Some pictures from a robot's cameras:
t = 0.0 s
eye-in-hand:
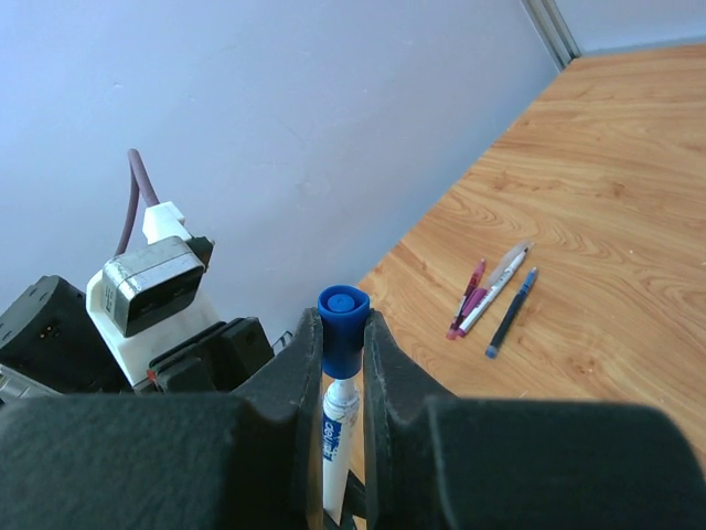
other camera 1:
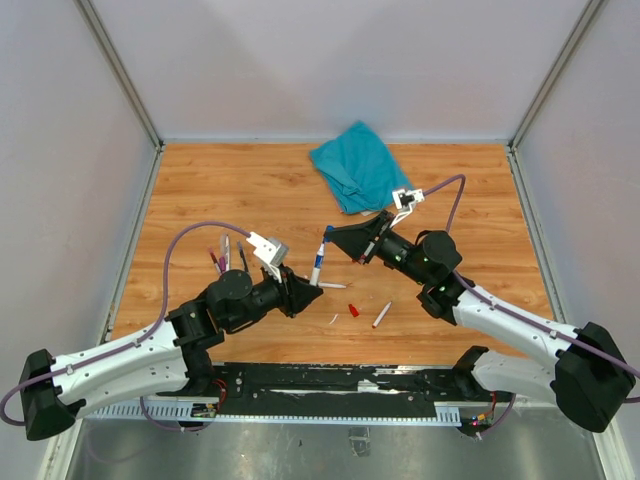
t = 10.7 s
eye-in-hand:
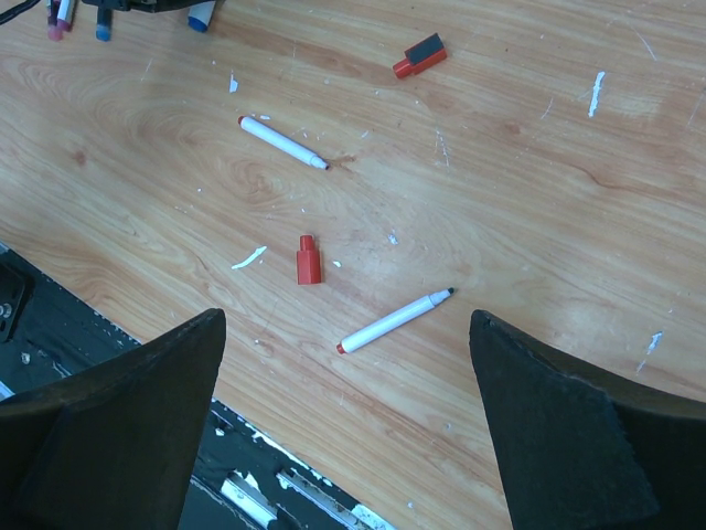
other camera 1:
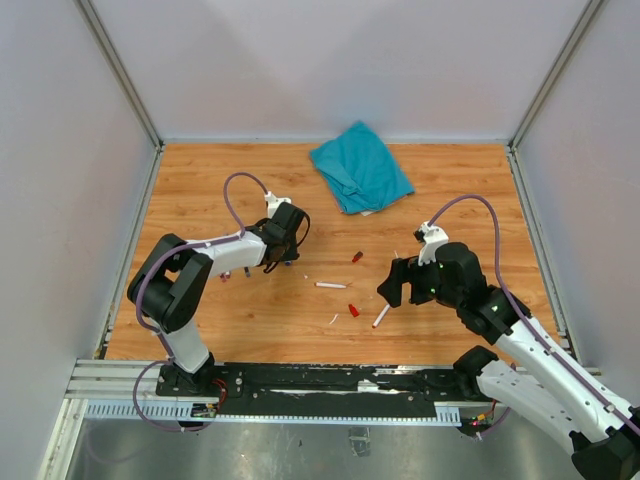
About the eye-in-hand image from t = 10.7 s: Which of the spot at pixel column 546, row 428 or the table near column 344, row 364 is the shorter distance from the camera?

The spot at pixel column 546, row 428.

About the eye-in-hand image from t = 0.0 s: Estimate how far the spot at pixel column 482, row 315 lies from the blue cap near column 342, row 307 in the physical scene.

40.8 centimeters.

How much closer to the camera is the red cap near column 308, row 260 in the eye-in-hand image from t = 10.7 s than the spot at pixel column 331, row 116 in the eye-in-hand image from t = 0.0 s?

41.2 centimeters.

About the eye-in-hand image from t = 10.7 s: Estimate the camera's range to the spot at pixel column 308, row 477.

30.1 centimeters.

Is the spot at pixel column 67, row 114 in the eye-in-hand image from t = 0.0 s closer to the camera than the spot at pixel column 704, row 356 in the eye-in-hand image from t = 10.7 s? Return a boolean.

False

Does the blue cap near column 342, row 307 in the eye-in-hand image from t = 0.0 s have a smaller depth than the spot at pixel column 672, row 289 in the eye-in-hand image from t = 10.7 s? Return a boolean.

True

